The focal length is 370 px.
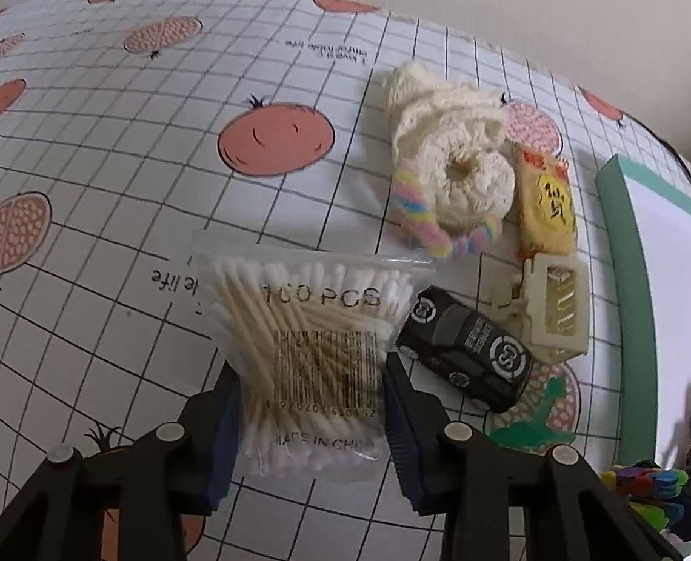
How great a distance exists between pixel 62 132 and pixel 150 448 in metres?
0.24

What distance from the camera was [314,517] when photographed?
136mm

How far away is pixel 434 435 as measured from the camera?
0.08 m

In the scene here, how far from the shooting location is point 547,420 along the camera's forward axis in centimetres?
16.5

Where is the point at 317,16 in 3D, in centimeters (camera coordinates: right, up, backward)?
(-1.9, 23.7, -27.4)

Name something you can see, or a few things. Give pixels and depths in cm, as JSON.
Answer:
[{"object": "grid-patterned tablecloth", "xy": [81, 191], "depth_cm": 17.7}, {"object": "yellow snack packet", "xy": [548, 209], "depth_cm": 18.4}, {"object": "black toy car", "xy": [469, 357], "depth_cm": 14.5}]

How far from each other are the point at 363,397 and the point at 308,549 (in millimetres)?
86

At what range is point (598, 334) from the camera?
19.0 cm

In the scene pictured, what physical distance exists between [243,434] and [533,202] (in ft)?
0.60

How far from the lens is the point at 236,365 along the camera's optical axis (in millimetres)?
109

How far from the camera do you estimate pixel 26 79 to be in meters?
0.21

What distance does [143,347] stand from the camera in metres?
0.15

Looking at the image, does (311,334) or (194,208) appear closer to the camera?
(311,334)

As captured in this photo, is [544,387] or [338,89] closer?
[544,387]

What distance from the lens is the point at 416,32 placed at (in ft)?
0.93

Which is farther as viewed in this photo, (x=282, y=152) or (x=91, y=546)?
(x=282, y=152)

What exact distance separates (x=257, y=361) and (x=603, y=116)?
396 mm

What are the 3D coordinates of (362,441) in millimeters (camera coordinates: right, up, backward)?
(6, -48, -105)
